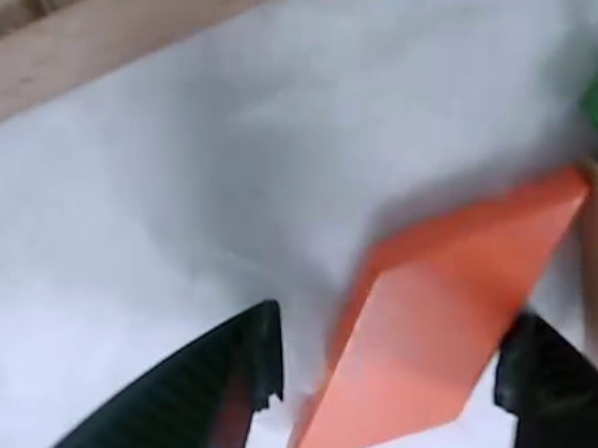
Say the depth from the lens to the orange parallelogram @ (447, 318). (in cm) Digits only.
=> 11.7
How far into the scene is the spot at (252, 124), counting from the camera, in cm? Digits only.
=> 10.6
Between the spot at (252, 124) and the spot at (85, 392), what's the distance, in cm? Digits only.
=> 6.6
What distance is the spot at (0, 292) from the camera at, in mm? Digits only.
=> 125
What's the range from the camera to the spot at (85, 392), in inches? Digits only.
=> 5.3
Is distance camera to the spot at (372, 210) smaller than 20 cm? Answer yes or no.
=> yes
